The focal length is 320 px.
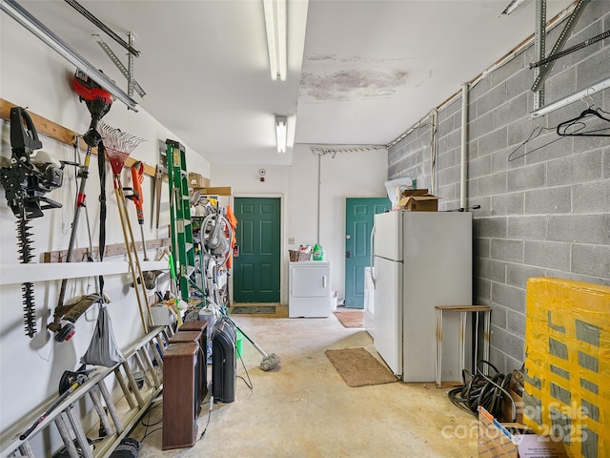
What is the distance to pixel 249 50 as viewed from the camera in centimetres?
198

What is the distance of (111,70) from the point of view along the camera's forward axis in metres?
2.21

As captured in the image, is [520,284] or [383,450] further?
[520,284]

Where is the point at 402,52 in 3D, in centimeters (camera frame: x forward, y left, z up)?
(263, -80, 144)

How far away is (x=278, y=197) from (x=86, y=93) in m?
3.96

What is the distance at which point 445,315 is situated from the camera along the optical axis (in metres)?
3.00

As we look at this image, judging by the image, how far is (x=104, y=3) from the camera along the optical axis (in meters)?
1.61

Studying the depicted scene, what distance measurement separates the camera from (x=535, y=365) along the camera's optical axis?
77.0 inches

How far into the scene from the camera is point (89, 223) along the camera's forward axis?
83.4 inches

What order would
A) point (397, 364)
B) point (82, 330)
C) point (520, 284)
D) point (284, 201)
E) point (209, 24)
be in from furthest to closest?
point (284, 201), point (397, 364), point (520, 284), point (82, 330), point (209, 24)

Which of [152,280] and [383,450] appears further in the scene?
[152,280]

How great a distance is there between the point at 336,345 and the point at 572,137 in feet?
10.1

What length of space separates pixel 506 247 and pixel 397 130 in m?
2.75

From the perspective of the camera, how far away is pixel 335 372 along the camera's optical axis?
127 inches

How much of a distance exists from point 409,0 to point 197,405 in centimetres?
311

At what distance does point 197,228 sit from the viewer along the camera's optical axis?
147 inches

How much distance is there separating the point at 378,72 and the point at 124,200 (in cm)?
247

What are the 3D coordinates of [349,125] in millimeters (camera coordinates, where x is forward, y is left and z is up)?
(4629, -640, 1493)

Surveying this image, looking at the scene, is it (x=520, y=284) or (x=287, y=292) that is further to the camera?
(x=287, y=292)

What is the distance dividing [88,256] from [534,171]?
10.5 ft

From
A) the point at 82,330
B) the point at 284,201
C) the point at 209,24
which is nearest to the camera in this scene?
the point at 209,24

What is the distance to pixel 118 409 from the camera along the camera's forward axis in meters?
2.44

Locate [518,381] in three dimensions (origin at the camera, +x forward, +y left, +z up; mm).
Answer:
(2365, -1572, -1122)
